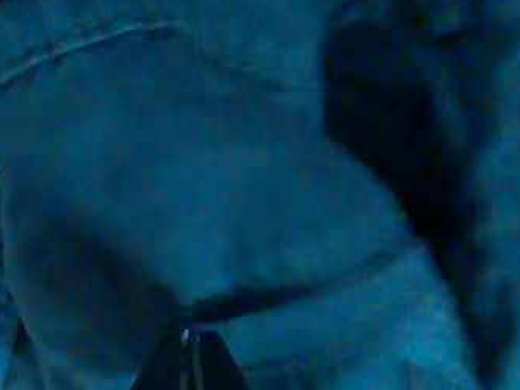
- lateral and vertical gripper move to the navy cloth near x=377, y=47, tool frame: right 62 millimeters and up 39 millimeters
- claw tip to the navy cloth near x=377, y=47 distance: 121 millimeters
